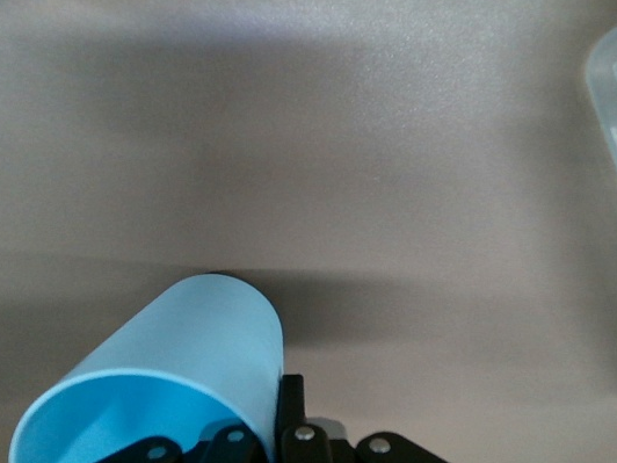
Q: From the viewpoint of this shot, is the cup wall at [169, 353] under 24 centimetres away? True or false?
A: true
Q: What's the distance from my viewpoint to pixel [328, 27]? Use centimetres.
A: Somewhere near 15.8 centimetres.
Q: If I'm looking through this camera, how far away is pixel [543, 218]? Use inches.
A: It's about 7.2 inches away.
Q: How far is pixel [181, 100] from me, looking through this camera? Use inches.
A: That's 6.5 inches.
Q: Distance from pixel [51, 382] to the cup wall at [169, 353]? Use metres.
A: It's about 0.122 metres.
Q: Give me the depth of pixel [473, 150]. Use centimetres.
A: About 17.4 centimetres from the camera.
